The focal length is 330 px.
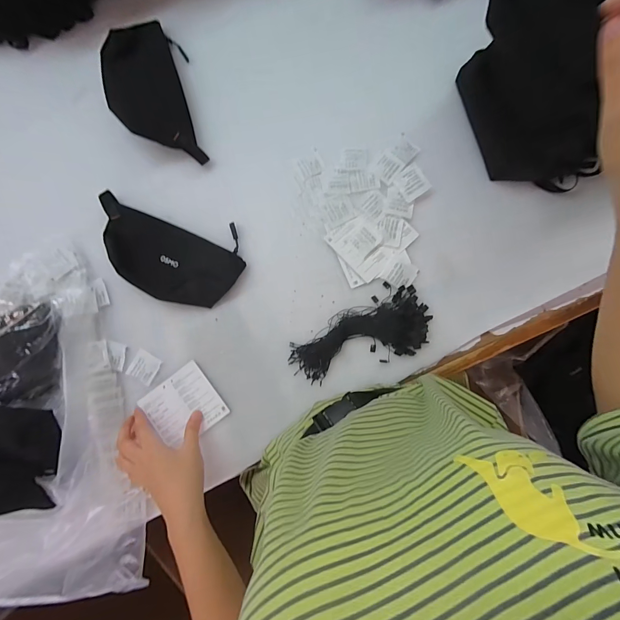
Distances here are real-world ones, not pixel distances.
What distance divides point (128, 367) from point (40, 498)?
0.597ft

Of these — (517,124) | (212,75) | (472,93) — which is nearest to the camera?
(517,124)

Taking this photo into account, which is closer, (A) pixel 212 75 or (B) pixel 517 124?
(B) pixel 517 124

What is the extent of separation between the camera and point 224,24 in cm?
48.1

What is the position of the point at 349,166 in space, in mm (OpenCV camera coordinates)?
(56, -201, 459)

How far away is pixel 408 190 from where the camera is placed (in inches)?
17.69

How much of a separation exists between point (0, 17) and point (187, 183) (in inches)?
13.71

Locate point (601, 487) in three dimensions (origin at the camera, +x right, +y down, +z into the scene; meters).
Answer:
(0.170, 0.104, 0.189)

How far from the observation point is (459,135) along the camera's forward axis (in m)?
0.447

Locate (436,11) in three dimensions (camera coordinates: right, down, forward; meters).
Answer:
(0.179, -0.424, 0.464)

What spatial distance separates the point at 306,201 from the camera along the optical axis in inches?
18.35

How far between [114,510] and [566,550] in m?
0.484

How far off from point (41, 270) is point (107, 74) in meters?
0.280

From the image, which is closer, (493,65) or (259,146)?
(493,65)

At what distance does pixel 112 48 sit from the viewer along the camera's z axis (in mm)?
444

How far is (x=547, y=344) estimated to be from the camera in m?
0.618

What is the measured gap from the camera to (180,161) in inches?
18.37

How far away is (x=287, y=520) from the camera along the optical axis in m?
0.236

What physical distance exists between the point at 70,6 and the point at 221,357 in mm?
543

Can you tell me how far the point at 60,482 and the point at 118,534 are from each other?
0.106m

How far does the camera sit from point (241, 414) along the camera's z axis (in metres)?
0.453

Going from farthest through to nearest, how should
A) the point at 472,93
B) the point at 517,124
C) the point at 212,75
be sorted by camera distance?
the point at 212,75 → the point at 472,93 → the point at 517,124
